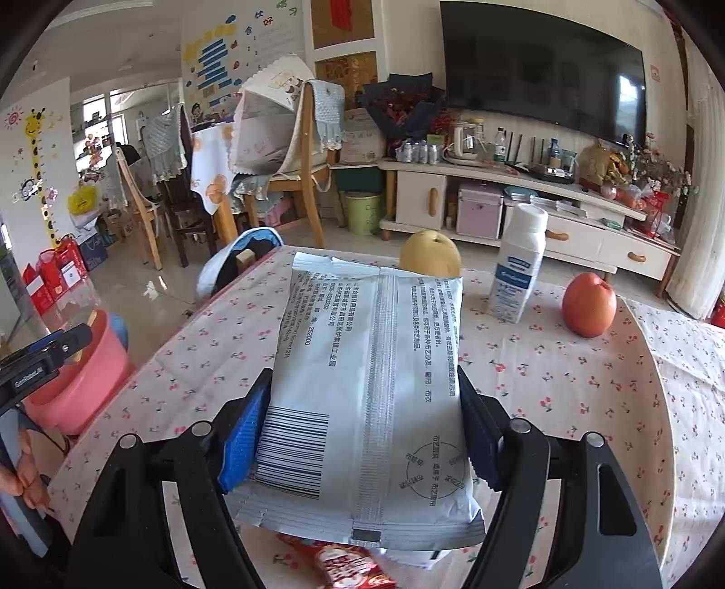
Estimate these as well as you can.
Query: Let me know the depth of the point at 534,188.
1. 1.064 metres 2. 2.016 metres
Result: 1
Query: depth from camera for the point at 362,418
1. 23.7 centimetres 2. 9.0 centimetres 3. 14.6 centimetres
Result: 2
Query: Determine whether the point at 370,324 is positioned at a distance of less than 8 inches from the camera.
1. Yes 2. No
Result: 1
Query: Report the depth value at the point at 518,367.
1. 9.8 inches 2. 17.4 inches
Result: 1
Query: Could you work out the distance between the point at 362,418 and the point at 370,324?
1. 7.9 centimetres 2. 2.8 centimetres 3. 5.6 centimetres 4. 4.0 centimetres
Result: 4
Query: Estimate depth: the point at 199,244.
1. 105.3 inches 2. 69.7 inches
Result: 2
